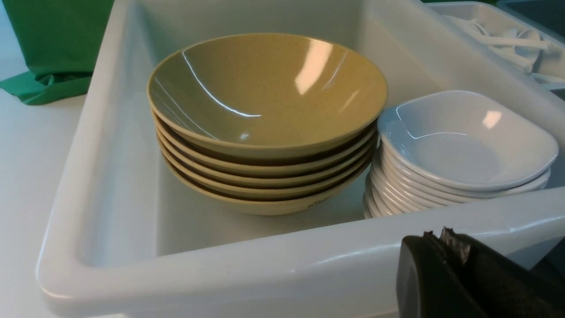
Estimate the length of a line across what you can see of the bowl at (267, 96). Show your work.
Physical size ≈ 21.7 cm
Edges: (148, 97), (386, 97)
Size in the image = 386 - 148 = 238 px
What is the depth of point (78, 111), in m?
0.661
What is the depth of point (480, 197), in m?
0.283
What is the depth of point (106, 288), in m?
0.215
